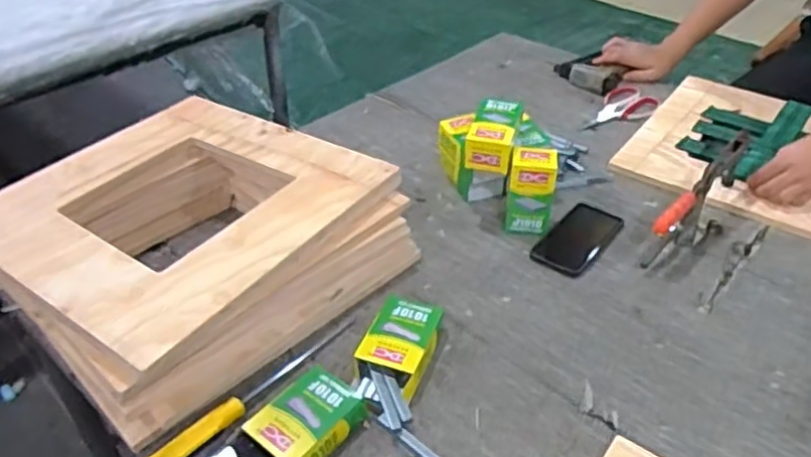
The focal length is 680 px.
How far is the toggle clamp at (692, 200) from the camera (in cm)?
99.2
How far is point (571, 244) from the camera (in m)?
1.001
